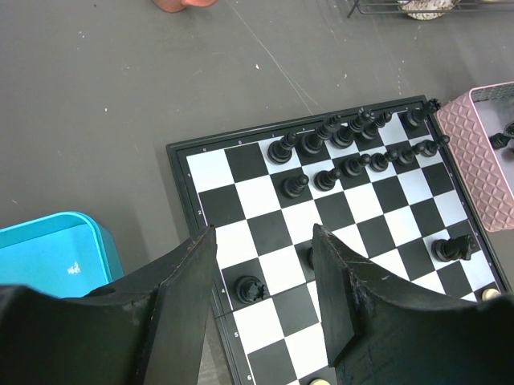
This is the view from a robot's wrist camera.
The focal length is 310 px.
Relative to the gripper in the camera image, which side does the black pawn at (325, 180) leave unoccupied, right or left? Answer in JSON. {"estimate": "left"}
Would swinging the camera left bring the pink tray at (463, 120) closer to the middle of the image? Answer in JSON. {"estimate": "no"}
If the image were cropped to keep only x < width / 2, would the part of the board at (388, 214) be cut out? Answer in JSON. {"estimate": "yes"}
